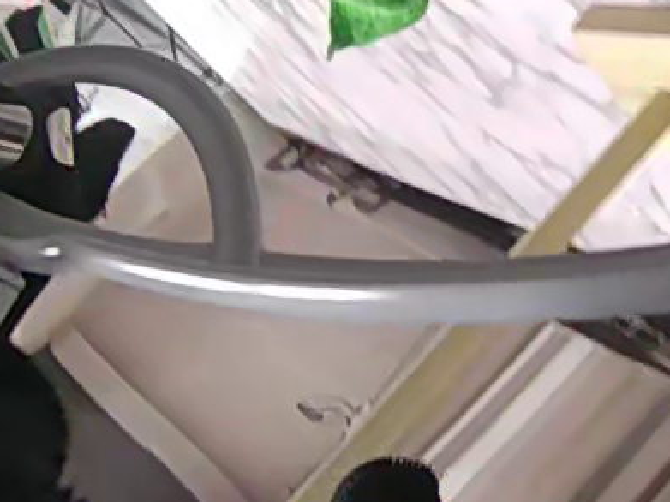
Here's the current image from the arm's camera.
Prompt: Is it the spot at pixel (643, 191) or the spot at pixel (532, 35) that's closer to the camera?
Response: The spot at pixel (532, 35).

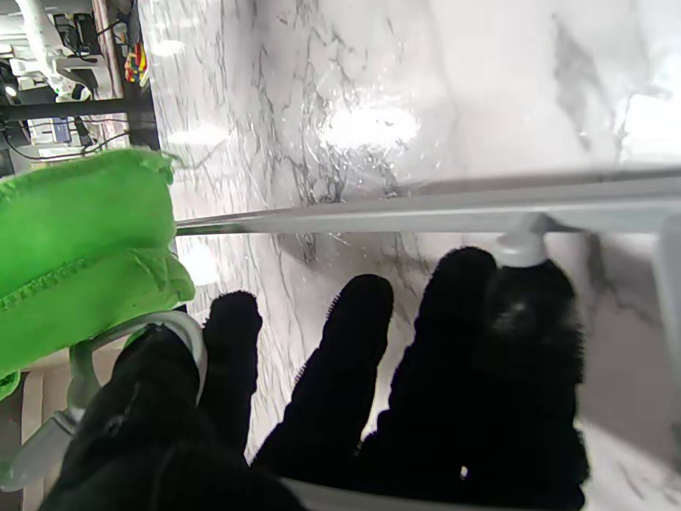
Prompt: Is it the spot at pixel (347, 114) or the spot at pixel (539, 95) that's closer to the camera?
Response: The spot at pixel (539, 95).

